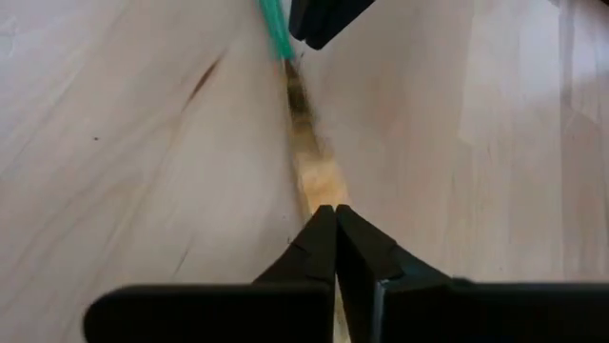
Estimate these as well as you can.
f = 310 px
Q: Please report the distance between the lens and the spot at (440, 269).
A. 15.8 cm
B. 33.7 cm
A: A
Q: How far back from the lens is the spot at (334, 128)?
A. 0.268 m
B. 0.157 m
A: B
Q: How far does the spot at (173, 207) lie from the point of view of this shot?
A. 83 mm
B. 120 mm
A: B
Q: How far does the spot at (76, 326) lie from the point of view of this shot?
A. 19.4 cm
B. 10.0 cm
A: B
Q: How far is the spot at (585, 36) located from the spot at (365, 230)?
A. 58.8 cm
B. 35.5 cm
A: B
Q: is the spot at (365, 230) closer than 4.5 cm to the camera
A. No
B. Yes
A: A
